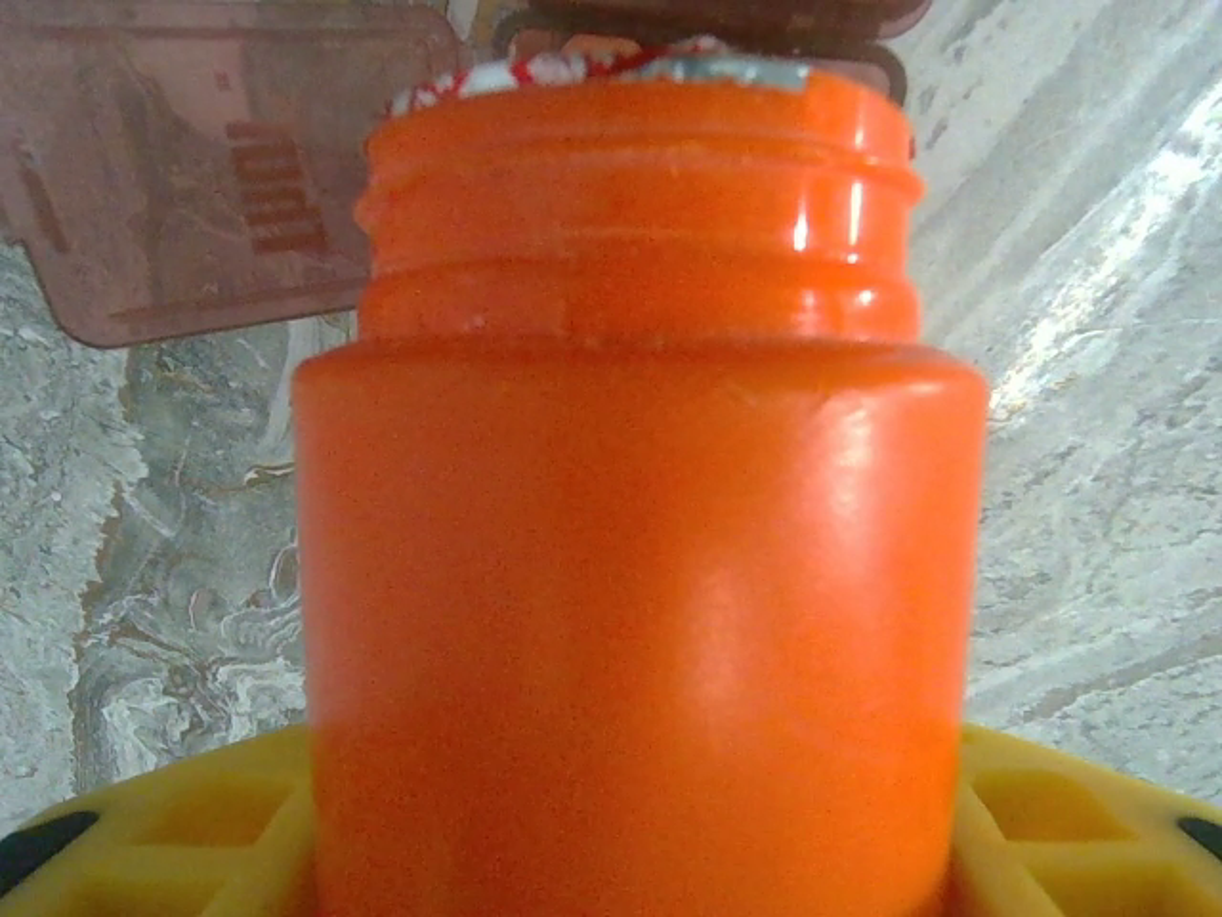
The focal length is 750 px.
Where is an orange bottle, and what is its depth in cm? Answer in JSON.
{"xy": [638, 453], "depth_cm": 4.9}
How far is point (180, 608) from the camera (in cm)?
16.5
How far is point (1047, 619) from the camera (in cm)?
12.3
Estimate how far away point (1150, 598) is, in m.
0.117
